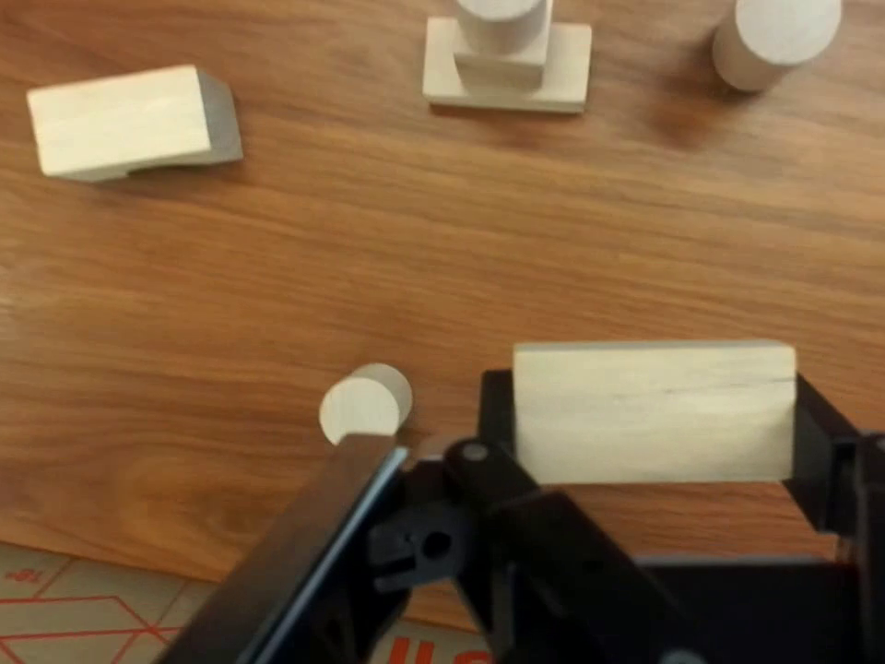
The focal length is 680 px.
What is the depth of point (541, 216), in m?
0.272
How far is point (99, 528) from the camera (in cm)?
29.5
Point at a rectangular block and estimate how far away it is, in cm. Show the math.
Pixel: (655, 412)
Opposite edges: (654, 342), (655, 482)
Size in pixels = sqrt((655 - 654)^2 + (482 - 342)^2) = 140 px
Actual size ≈ 3.1 cm
Depth = focal length * actual size / size in pixels = 680 * 3.1 / 140 = 15.1 cm
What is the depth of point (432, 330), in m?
0.279
